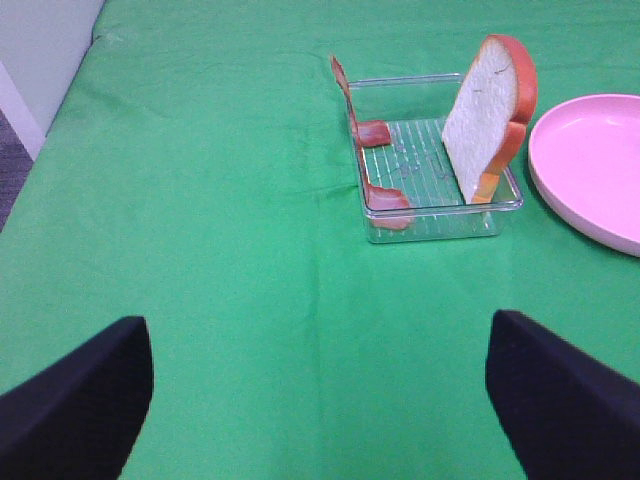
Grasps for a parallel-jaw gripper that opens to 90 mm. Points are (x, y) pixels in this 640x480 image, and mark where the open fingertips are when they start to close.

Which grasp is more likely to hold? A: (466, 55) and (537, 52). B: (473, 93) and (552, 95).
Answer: B

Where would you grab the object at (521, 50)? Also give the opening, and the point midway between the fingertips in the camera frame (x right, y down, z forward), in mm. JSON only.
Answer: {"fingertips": [[340, 211], [383, 201]], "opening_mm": 42, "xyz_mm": [41, -11, 456]}

